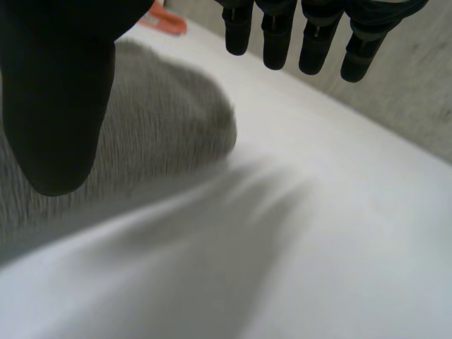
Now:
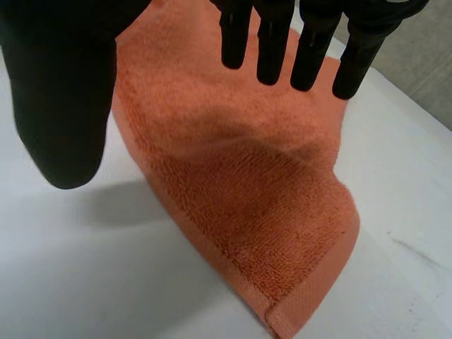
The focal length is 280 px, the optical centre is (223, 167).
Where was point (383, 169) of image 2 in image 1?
[315, 219]
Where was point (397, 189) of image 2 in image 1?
[337, 244]
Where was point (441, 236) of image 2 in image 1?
[401, 294]
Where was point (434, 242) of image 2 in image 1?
[396, 313]
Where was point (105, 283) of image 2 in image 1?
out of view
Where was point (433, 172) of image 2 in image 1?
[371, 191]
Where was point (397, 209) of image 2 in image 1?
[343, 279]
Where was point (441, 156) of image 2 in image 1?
[373, 163]
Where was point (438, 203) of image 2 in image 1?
[385, 238]
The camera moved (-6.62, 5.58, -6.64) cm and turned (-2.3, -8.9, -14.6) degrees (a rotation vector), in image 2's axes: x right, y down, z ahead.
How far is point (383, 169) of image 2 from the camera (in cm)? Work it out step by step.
Match in image 1: (315, 219)
Lens distortion: small
Without the rotation = (315, 219) rotated by (2.3, 8.9, 14.6) degrees = (349, 239)
Disparity in y = 239 - 169 = 70 px
Pixels from centre = 239 - 167 = 72 px
Depth = (focal length × move down - pixels from centre × move ahead) / disparity = (280 × 5.58 - 72 × (-6.64)) / 70 = (1562.4 - (-478.08)) / 70 = 2040.48 / 70 = 29.1 cm
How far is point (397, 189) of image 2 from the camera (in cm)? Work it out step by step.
Match in image 1: (337, 244)
Lens distortion: small
Without the rotation = (337, 244) rotated by (2.3, 8.9, 14.6) degrees = (365, 271)
Disparity in y = 271 - 189 = 82 px
Pixels from centre = 271 - 167 = 104 px
Depth = (focal length × move down - pixels from centre × move ahead) / disparity = (280 × 5.58 - 104 × (-6.64)) / 82 = (1562.4 - (-690.56)) / 82 = 2252.96 / 82 = 27.5 cm
